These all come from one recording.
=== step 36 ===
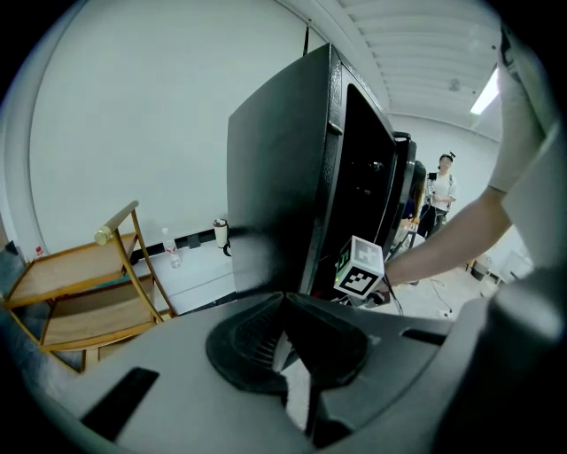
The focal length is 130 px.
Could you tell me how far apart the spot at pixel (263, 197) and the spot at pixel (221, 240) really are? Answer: 74.3 centimetres
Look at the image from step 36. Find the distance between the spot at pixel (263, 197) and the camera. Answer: 22.7 centimetres
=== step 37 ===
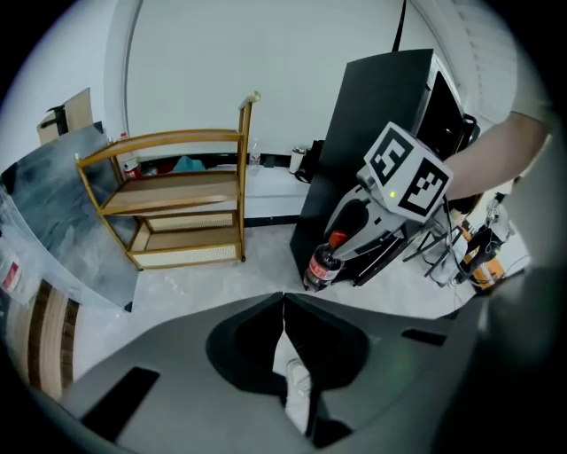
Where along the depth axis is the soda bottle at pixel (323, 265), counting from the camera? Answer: 21.4 centimetres
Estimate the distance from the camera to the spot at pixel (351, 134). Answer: 37.4 centimetres
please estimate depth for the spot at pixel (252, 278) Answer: 76.7 centimetres
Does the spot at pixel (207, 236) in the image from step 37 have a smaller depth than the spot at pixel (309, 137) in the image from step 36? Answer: nope
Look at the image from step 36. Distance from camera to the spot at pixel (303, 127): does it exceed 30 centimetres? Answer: nope
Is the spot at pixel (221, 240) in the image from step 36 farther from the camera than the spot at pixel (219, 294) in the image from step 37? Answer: yep
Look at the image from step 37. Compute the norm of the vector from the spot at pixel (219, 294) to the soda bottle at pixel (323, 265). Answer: 67.7 centimetres
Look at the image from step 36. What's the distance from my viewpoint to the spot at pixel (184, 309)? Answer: 65.0 centimetres
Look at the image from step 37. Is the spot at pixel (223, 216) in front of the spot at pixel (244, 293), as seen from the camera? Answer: nope
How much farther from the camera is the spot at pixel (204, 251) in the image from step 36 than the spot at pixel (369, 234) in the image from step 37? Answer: 65.7 centimetres
